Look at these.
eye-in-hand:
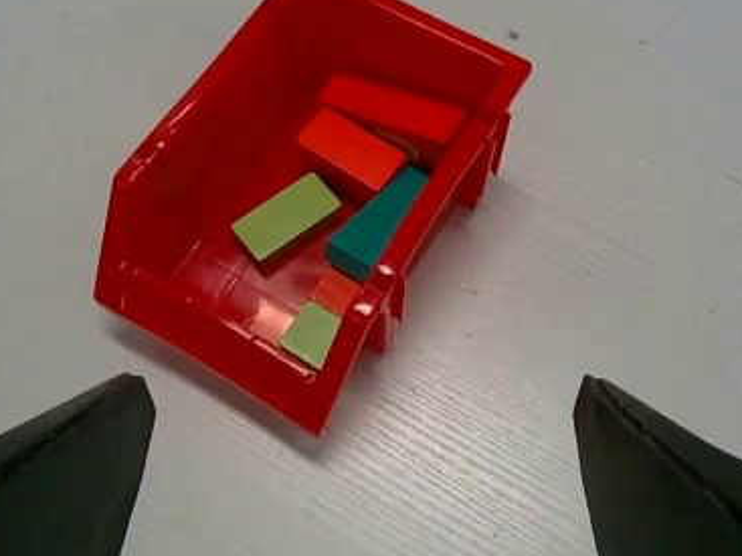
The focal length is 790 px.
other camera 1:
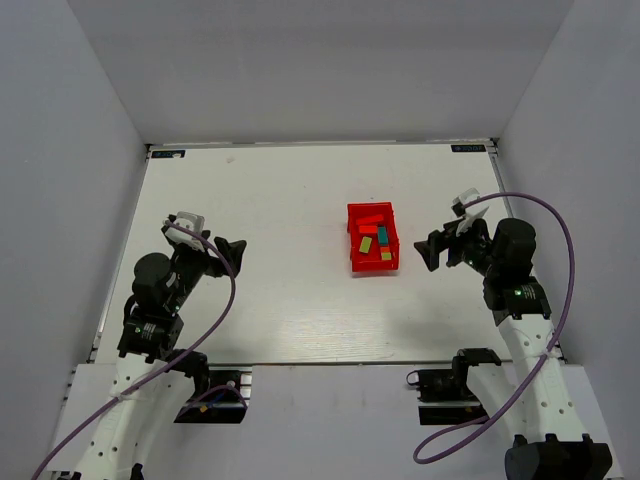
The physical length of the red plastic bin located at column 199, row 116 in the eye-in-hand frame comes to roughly 181 millimetres.
